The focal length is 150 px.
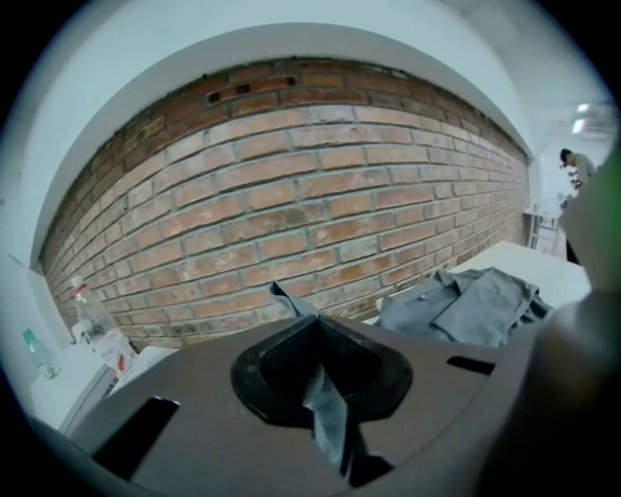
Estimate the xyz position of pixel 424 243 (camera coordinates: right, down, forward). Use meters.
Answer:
(0.363, -0.013, 0.415)

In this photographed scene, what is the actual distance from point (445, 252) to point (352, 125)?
0.544 m

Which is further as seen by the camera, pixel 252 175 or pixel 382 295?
pixel 382 295

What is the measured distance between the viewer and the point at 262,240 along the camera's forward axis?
326mm

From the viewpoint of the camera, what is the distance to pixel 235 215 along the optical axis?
304mm

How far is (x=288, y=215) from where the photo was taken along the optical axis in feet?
1.065

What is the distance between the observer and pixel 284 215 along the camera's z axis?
0.324 m

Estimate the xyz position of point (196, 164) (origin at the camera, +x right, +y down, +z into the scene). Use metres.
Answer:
(-0.272, -0.192, 0.259)

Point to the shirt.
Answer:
(466,305)

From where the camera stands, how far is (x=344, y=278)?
1.267 ft

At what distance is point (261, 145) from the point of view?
278 millimetres

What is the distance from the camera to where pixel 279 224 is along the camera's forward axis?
326 millimetres

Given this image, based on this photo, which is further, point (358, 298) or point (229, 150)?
point (358, 298)

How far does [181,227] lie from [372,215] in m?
0.479

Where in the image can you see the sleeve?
[332, 423]

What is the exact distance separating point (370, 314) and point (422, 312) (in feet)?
0.583

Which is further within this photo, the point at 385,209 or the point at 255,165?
the point at 385,209

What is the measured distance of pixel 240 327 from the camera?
0.364 m

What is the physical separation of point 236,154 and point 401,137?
439 millimetres
